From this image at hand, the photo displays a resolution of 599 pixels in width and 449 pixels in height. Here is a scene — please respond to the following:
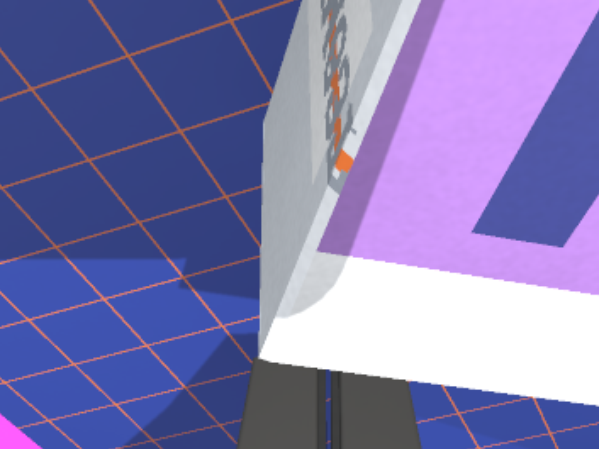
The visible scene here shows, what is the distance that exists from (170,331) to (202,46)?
0.048m

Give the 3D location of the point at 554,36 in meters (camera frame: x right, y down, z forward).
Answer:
(0.015, -0.011, 0.062)

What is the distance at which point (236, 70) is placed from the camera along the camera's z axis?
0.103 meters

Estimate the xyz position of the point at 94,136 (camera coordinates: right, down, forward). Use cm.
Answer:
(-2.2, -0.9, 11.0)

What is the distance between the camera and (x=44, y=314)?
0.437 feet

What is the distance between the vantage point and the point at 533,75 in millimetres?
64

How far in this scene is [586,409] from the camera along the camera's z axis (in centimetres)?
15.2

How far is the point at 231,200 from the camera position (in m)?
0.118

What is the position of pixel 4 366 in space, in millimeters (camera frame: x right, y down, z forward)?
(-40, 19, 142)

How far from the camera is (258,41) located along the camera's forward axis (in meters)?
0.101

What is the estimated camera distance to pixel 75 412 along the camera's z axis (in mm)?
151

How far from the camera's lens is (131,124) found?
109 millimetres

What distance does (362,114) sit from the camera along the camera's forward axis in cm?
6.7
